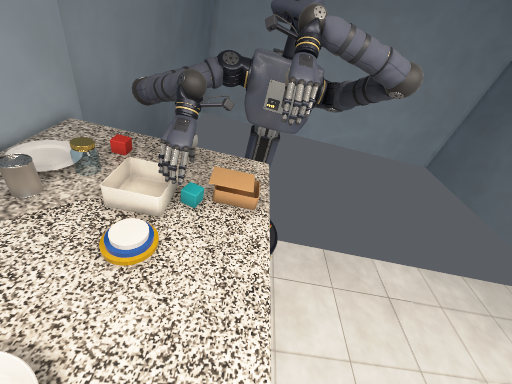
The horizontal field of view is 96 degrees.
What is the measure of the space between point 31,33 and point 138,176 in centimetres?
52.7

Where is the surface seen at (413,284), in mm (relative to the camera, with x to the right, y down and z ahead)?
(1293, 759, 1886)

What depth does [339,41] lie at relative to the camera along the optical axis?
1.857 ft

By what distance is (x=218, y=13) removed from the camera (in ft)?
9.688

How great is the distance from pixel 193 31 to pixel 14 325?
2.676 m

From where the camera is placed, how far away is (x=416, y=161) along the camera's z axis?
409.2 centimetres

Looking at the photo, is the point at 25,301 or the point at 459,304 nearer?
the point at 25,301

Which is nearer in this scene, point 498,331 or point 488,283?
point 498,331

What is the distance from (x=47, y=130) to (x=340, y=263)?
195.0 centimetres

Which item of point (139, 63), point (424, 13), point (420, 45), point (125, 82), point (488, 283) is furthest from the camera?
point (420, 45)

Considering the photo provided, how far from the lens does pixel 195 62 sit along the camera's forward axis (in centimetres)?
263.1

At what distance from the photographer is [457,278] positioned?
206.8 cm

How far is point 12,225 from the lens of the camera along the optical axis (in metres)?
0.502

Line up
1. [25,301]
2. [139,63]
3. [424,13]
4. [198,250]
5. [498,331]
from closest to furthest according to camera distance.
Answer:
[25,301], [198,250], [139,63], [498,331], [424,13]

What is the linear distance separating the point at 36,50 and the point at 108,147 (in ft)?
1.122

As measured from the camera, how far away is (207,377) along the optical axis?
1.239ft

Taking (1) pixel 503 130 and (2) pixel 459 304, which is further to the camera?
(1) pixel 503 130

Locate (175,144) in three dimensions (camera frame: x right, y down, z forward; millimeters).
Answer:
(-195, -115, 557)

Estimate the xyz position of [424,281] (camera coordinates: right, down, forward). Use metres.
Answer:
(1.424, 0.756, 1.942)

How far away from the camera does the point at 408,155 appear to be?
13.220 ft

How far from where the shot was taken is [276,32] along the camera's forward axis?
120.00 inches

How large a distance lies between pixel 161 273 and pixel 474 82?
4.708m

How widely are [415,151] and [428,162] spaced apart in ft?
1.233
